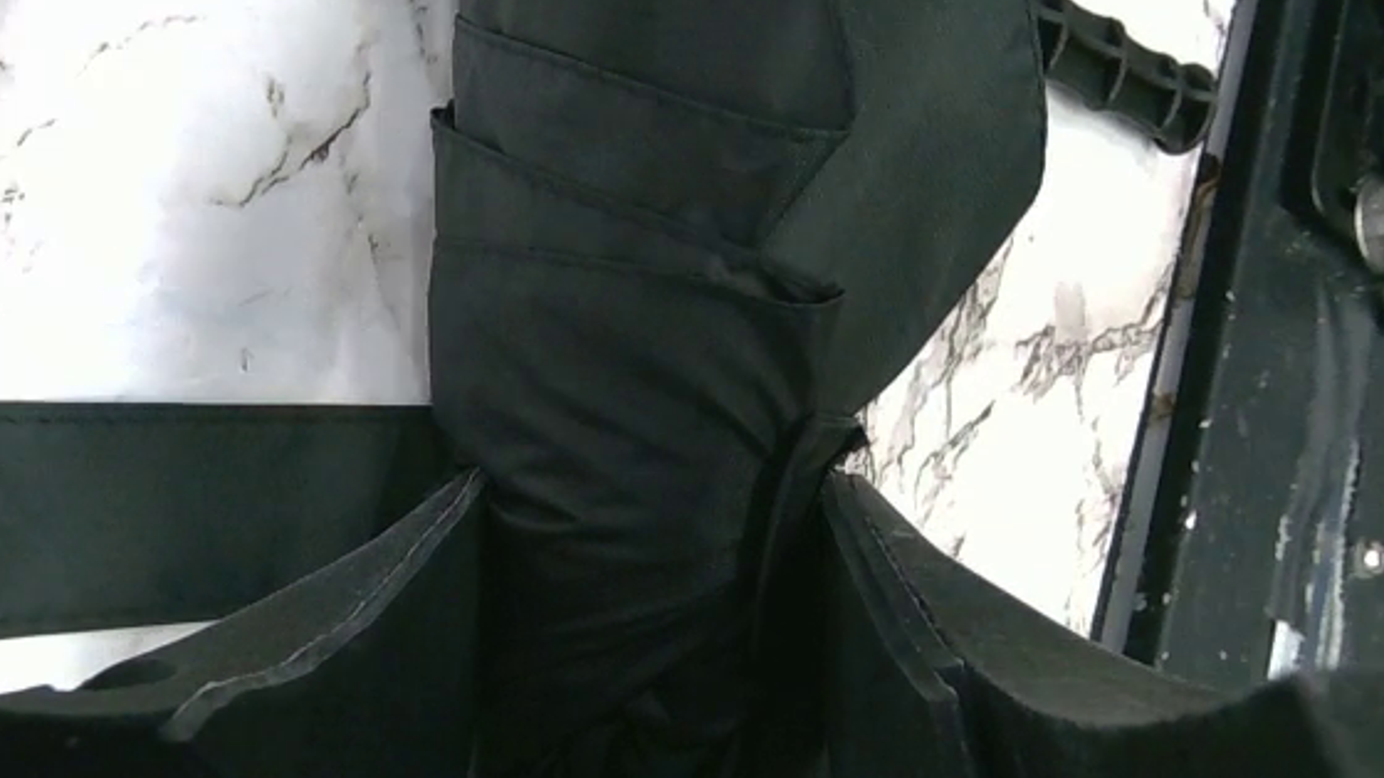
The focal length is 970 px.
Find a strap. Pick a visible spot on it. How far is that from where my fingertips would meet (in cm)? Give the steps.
Where the fingertips would meet: pixel (661, 499), depth ≈ 14.9 cm
Strap: pixel (58, 514), depth ≈ 12.1 cm
Ahead = object depth − fingertip depth = 12.1 − 14.9 = -2.8 cm
Right of the fingertips ≈ -7.5 cm
Down from the fingertips ≈ -0.1 cm
Total distance = √(ahead² + right² + down²) = √((-2.8)² + (-7.5)² + (-0.1)²) = 8.0 cm
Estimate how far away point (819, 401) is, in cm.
11.7
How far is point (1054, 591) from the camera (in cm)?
21.2
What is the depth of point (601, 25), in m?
0.107
